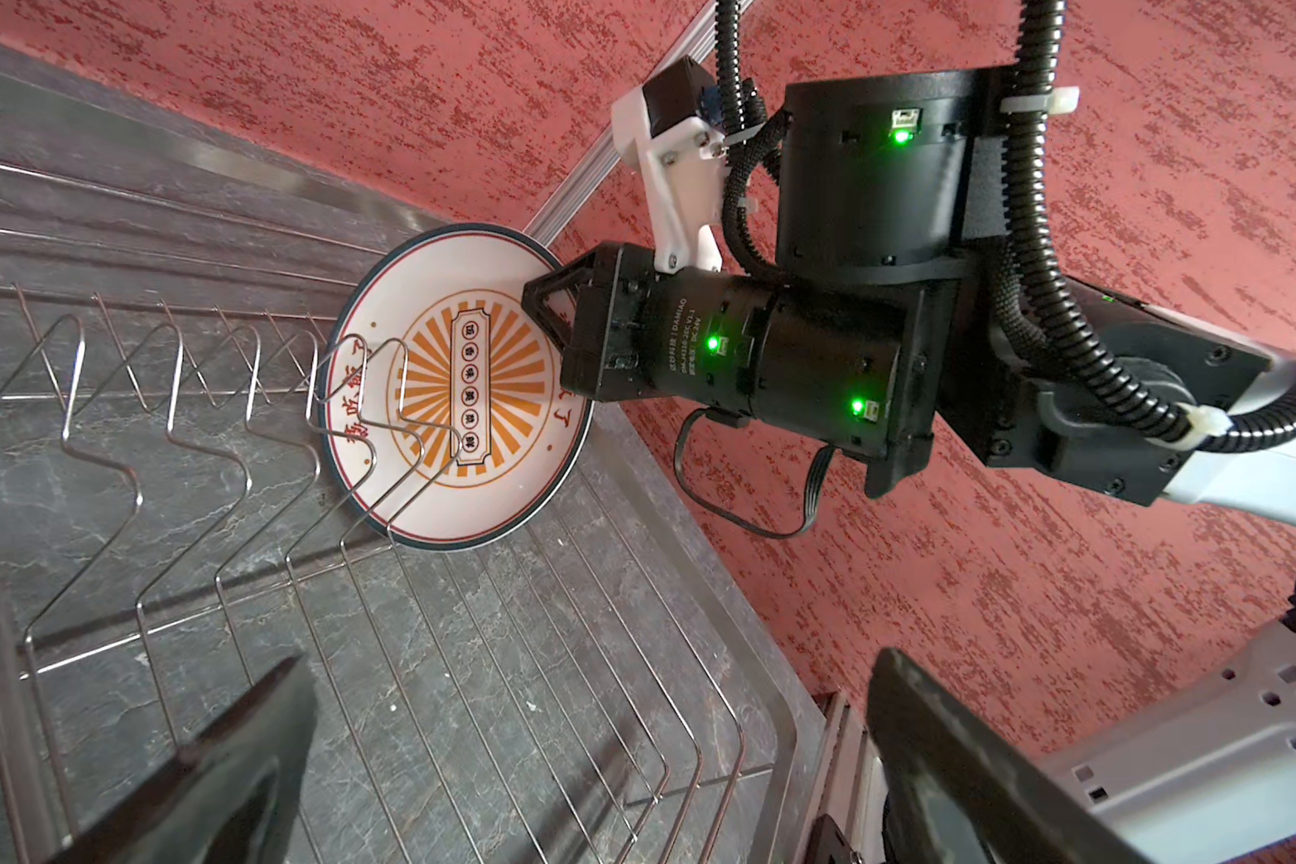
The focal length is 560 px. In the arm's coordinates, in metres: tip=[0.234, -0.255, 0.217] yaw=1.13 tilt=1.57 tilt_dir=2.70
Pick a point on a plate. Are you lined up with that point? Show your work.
Plate: at (457, 427)
Where the gripper would land if it went straight down: below the image
Offset right in the image ≈ 0.007 m
Offset up in the image ≈ 0.220 m
Image right, in the arm's axes = (cos(yaw), sin(yaw)) = (cos(1.13), sin(1.13)) = (0.427, 0.904)
Image up, in the arm's axes = (-sin(yaw), cos(yaw)) = (-0.904, 0.427)
Move = offset right · image right + offset up · image up = 0.007 · (0.427, 0.904) + 0.220 · (-0.904, 0.427) = (-0.196, 0.100) m
New position = tip + move = (0.234, -0.255) + (-0.196, 0.100) = (0.038, -0.155) m
Length of the move = √((-0.196)² + 0.100²) = 0.220 m
Lined up (within 0.02 m)? 0.220 ≥ 0.02, so no
